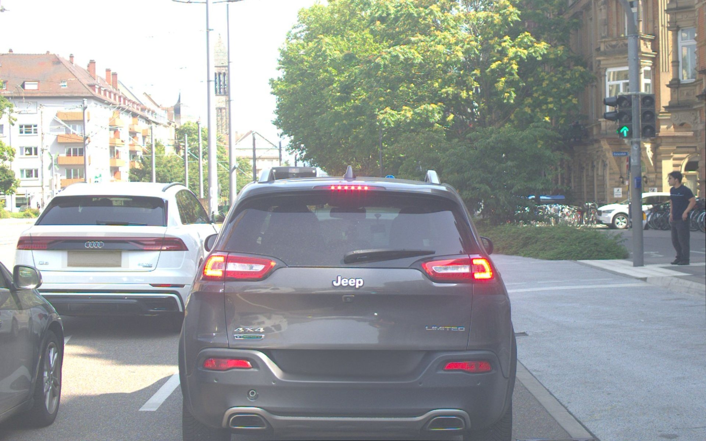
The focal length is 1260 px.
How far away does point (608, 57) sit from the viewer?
61263 millimetres

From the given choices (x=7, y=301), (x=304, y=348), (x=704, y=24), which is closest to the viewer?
(x=304, y=348)

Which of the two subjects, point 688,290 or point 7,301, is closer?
point 7,301

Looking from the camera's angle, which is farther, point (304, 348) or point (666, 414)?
point (666, 414)

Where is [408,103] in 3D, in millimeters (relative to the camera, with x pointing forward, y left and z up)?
(75618, -3486, 6747)

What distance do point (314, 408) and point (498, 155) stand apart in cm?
2873

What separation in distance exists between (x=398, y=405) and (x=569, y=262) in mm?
20009

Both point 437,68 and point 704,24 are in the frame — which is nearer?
point 704,24

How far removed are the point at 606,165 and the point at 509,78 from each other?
7.50 metres

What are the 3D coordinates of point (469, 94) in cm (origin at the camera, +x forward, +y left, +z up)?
(6507, -614, 622)

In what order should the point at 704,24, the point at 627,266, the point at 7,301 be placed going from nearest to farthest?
1. the point at 7,301
2. the point at 627,266
3. the point at 704,24

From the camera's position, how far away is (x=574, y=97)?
62.5 meters

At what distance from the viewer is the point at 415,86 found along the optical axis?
223 ft

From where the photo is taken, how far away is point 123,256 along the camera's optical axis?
13048 millimetres

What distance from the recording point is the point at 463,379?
640 cm

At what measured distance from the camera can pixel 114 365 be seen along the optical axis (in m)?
11.4

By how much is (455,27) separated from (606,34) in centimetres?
832

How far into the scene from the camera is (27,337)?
24.5 feet

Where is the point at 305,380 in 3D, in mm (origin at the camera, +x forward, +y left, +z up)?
(6320, 228, -820)

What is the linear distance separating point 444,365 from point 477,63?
61678mm

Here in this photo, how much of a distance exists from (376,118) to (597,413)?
204ft

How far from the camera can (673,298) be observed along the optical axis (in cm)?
1663

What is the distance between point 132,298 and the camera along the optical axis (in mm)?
12924
